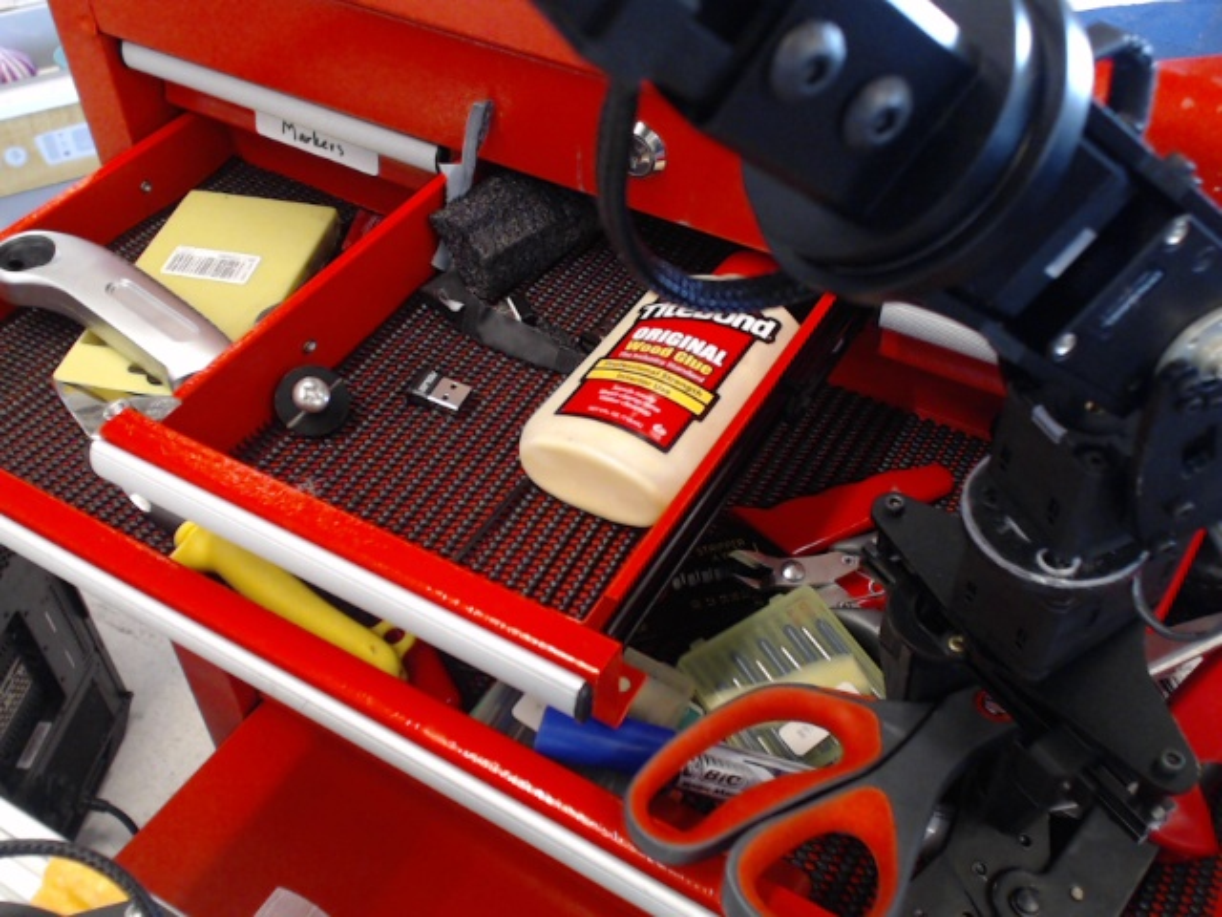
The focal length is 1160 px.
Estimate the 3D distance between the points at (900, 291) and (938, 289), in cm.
0.5
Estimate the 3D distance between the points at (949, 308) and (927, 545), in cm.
14.0
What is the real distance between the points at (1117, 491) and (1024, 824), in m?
0.116
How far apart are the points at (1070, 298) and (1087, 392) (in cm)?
2.0
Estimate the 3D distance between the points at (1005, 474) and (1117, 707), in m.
0.068
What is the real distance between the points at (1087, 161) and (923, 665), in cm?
18.9
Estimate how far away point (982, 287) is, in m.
0.167
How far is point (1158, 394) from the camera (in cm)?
18.8
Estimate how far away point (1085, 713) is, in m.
0.266
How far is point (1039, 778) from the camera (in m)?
0.278
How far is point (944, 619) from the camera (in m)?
0.306
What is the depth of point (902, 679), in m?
0.320
